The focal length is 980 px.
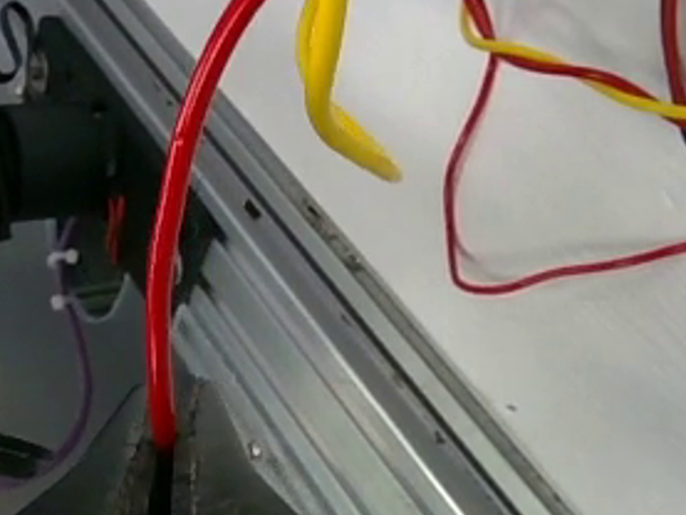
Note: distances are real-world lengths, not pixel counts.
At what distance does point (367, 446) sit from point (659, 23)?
19.9 cm

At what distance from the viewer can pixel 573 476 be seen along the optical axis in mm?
325

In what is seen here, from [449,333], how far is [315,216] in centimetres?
8.1

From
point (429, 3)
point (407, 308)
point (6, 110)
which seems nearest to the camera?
point (429, 3)

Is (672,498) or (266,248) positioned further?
(266,248)

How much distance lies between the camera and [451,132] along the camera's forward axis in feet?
1.13

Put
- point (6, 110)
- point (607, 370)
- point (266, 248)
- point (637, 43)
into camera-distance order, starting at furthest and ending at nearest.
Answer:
point (6, 110) > point (266, 248) > point (607, 370) > point (637, 43)

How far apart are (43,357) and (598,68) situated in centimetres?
44.5

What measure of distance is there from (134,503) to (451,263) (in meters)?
0.27

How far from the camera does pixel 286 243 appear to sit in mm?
423

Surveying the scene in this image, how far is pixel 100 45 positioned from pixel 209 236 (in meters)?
0.13

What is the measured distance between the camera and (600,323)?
310 millimetres

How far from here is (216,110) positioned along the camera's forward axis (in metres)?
0.45

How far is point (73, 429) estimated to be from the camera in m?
0.61

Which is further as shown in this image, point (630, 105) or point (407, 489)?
point (407, 489)

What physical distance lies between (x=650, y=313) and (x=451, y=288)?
77mm

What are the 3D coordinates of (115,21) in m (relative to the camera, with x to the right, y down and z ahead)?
(-0.122, -0.127, 0.515)

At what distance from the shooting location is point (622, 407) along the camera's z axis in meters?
0.31

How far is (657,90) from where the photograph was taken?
0.29m

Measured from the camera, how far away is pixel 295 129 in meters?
0.41

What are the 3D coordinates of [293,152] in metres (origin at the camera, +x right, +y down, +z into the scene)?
(-0.021, -0.044, 0.411)

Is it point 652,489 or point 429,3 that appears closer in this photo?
point 652,489

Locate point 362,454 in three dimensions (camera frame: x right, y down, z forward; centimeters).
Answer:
(0.7, 8.0, 40.3)
